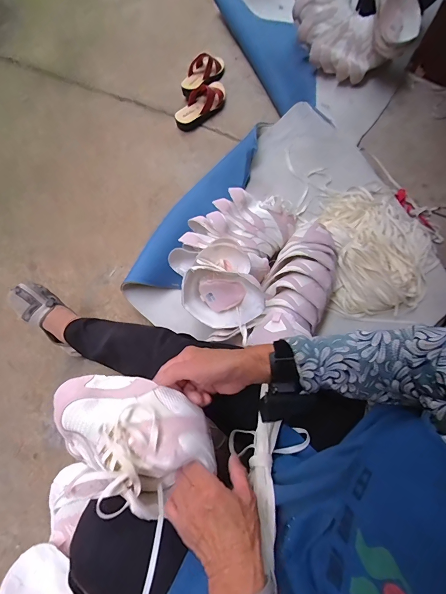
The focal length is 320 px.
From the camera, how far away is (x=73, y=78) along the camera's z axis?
3.887 feet

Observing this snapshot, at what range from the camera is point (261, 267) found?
2.681ft

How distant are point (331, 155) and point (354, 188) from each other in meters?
0.149

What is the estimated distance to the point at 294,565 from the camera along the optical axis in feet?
1.187

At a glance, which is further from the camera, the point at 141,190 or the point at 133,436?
the point at 141,190

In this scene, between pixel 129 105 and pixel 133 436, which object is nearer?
pixel 133 436

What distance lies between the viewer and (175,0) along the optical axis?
1.299m

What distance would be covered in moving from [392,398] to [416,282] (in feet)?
2.079

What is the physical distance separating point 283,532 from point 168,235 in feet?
2.322

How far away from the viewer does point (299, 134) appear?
1.071 metres

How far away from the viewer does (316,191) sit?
3.316 ft

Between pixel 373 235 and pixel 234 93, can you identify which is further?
pixel 234 93

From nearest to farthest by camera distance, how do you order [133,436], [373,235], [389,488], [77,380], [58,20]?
[389,488] < [133,436] < [77,380] < [373,235] < [58,20]

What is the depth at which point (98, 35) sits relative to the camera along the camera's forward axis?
1.336 meters

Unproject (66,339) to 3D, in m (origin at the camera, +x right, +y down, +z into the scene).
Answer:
(-0.358, 0.098, 0.727)

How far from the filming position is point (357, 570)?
286mm

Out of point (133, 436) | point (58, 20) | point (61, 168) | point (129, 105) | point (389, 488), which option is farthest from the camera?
point (58, 20)

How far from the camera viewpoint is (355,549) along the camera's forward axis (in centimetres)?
29.3

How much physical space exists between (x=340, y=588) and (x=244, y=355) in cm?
23.6

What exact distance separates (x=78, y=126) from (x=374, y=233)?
3.422 feet

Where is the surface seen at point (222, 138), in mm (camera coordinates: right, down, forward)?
(-1, -554, 1108)

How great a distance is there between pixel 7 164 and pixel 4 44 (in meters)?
0.663

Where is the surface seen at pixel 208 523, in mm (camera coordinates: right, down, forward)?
(-15, 232, 326)
